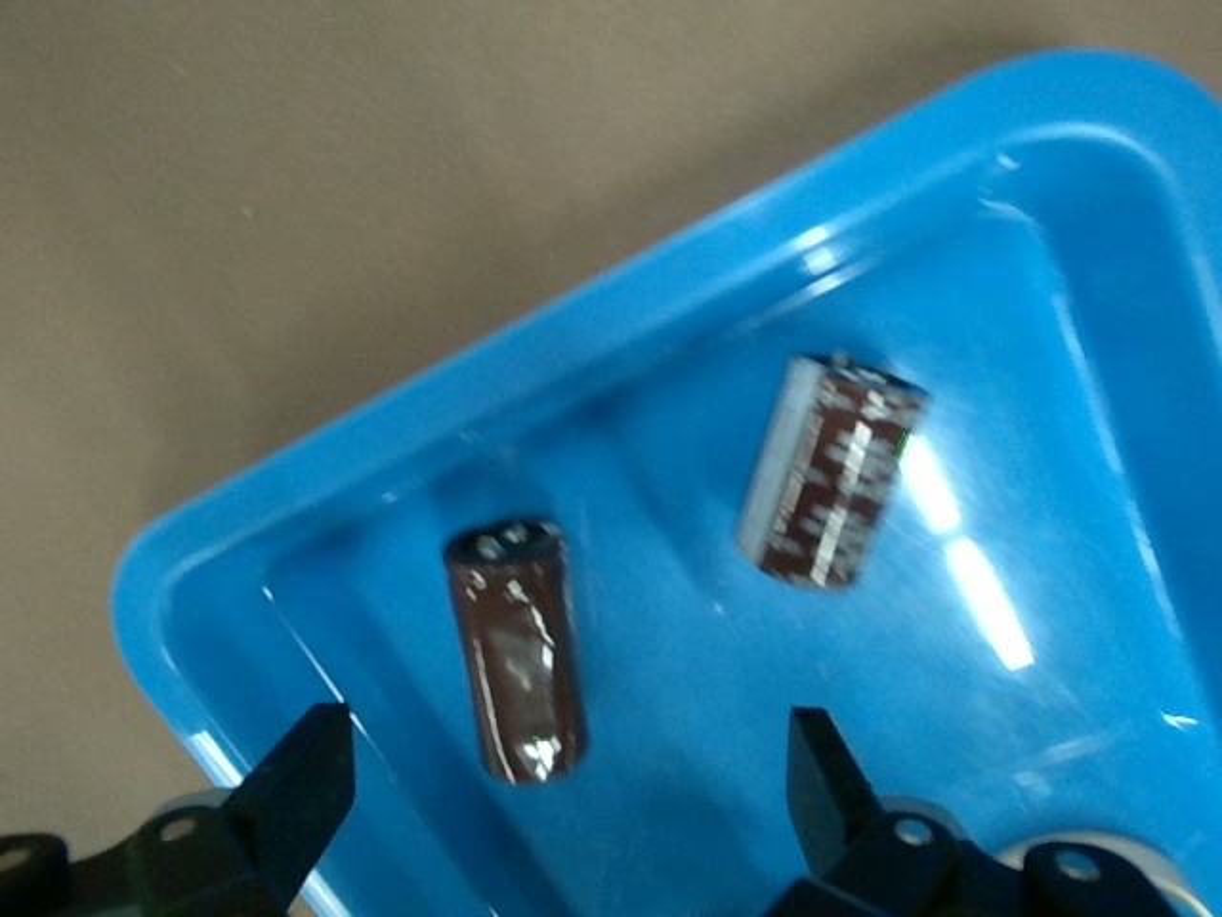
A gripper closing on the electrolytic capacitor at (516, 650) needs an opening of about 2.5 cm.
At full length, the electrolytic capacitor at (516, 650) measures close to 6.6 cm.
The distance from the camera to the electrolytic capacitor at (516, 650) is 17.4 cm.
